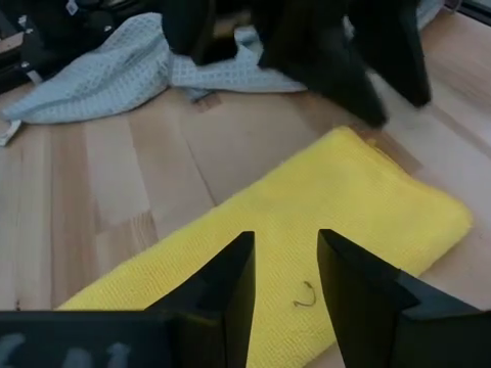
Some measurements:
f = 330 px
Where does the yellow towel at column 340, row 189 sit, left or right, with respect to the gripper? right
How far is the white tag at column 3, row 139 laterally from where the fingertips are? 277mm to the left
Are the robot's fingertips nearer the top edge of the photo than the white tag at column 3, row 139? no
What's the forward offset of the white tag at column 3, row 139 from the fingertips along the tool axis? 247mm
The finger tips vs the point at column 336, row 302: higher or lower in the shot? higher
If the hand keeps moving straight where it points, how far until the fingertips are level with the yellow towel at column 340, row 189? 95mm
